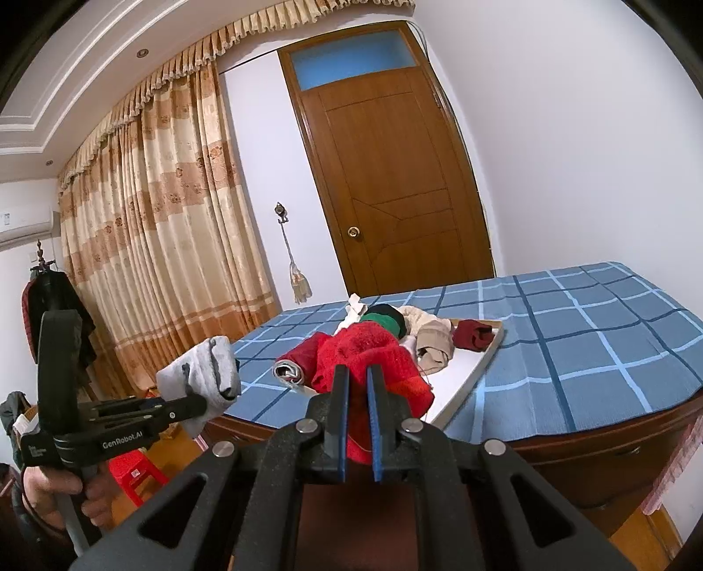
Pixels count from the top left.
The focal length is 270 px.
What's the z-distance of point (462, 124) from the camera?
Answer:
about 121.3 cm
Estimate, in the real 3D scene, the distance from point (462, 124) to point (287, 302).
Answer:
about 151.6 cm
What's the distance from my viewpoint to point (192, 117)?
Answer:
about 121.9 cm
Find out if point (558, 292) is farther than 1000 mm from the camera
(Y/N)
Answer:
N
